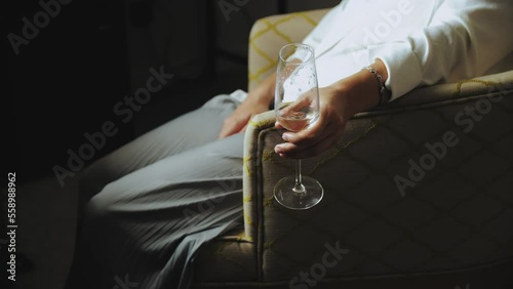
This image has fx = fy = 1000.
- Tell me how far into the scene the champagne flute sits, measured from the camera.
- I'd estimate 4.5 ft.
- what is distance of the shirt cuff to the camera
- Roughly 4.7 ft from the viewpoint.
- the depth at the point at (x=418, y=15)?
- 5.2 ft or so.
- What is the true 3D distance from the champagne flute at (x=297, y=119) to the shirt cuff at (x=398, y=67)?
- They're about 0.6 ft apart.
